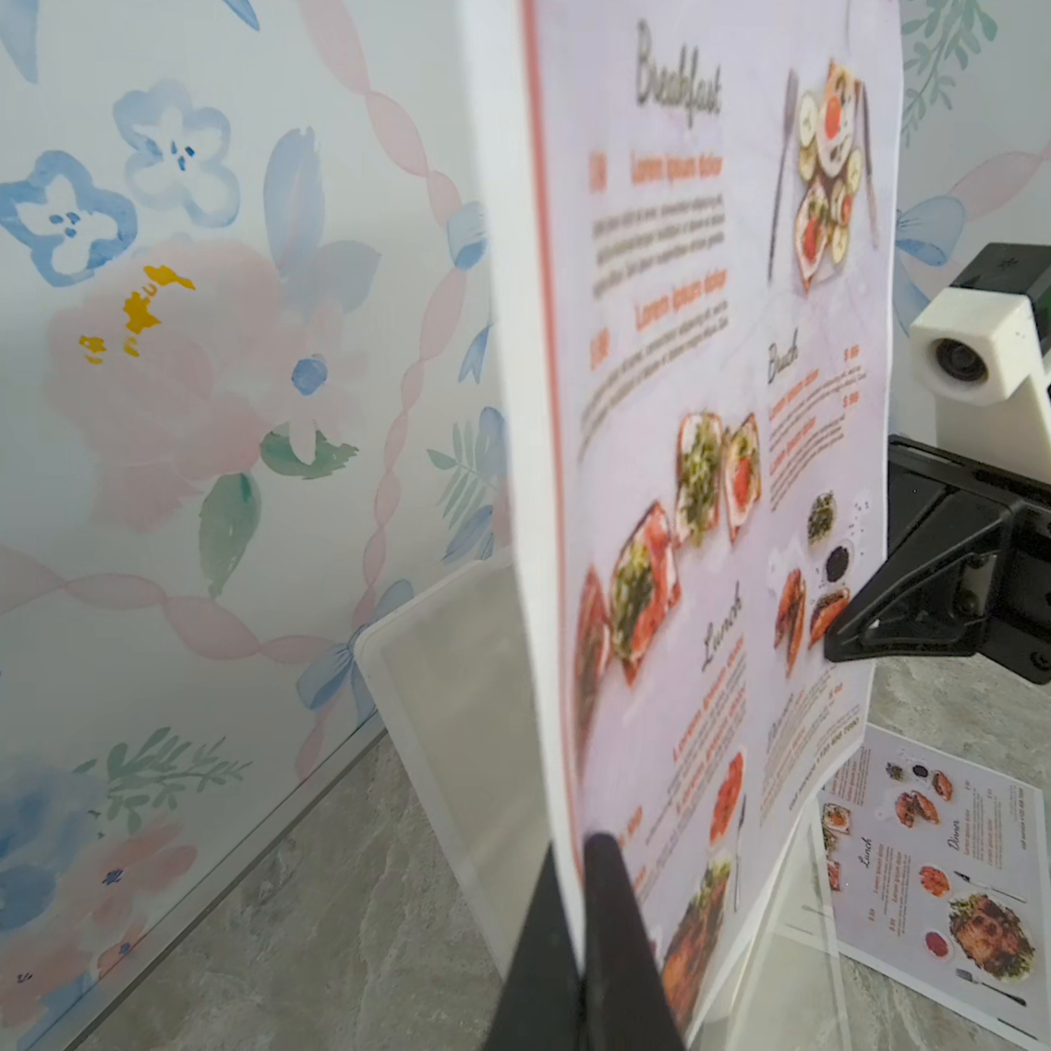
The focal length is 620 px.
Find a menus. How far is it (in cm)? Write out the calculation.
Position in the image: (933, 829)
Edge pixels: (833, 899), (1048, 882)
Size in the image = sqrt((1048 - 833)**2 + (899 - 882)**2) = 216 px
True size ~ 18.2 cm
Distance from the camera = focal length * true size / size in the image = 620 * 18.2 / 216 = 52.2 cm
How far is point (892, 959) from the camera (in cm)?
46.7
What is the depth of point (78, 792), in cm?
42.3
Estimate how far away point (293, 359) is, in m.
0.468
